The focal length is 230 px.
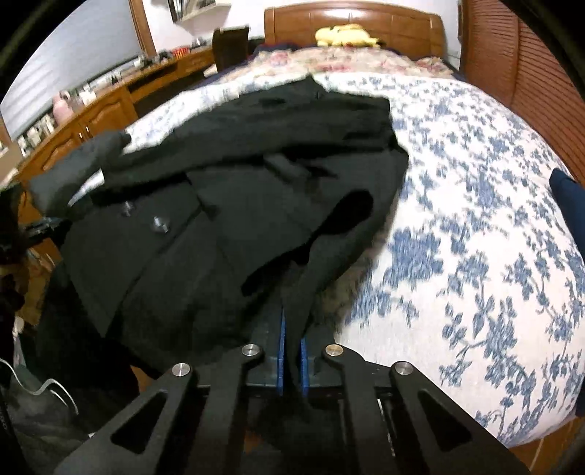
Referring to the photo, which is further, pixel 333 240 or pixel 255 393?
pixel 333 240

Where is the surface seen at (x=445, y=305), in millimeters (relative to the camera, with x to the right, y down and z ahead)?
(103, 37, 123)

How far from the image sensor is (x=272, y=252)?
16.4 centimetres

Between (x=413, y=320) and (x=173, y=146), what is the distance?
0.33m

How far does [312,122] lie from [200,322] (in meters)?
0.27

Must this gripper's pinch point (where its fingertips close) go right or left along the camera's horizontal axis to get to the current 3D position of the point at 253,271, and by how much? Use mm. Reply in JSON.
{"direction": "left", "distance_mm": 28}

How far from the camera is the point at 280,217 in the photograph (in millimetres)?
186

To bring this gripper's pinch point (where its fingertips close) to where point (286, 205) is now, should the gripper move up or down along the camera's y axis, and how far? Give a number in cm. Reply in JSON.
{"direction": "up", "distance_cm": 7.6}

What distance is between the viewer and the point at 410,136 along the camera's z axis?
1.001ft

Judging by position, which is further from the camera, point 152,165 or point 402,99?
point 402,99

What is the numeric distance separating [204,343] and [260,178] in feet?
0.55

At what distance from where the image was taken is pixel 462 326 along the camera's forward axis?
0.11 meters

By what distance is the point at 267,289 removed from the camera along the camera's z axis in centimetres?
15.5

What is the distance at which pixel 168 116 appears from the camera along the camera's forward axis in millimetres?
590

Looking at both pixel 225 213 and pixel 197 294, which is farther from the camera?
pixel 225 213

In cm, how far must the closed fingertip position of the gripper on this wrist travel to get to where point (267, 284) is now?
3.6

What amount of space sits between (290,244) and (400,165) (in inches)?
7.15

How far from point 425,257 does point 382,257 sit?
0.04 m

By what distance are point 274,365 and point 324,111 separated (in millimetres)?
341

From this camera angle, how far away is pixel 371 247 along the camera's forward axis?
0.566 feet

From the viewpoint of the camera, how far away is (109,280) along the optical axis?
0.17 metres

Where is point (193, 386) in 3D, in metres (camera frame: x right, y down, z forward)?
(-0.034, 0.046, 0.062)

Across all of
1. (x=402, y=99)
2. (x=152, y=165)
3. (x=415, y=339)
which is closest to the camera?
(x=415, y=339)

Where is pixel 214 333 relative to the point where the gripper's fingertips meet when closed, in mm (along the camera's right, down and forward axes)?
(-54, 20, 13)

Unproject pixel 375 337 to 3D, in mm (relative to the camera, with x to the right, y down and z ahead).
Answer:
(51, 53, 126)

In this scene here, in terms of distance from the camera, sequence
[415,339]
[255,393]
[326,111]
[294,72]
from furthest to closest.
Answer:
[294,72]
[326,111]
[415,339]
[255,393]

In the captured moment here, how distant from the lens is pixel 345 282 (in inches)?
6.12
